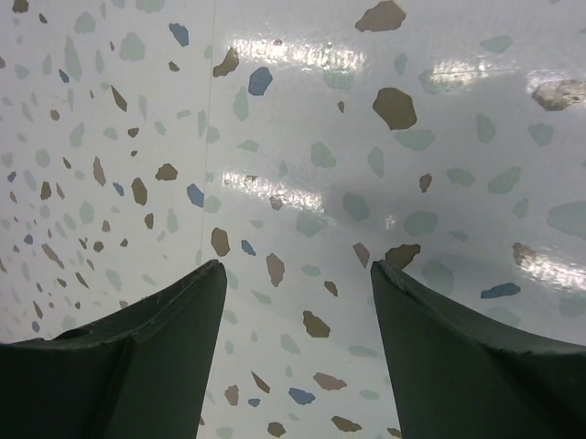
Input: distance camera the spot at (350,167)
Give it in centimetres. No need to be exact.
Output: 18 cm
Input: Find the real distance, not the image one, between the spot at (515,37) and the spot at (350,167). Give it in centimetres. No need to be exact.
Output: 8 cm
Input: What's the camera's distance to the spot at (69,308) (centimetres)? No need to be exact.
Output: 33 cm
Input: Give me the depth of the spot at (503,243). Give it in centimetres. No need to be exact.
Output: 16 cm
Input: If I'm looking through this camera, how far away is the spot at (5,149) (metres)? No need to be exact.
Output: 0.30 m
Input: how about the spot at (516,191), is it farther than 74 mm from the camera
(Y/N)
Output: Y
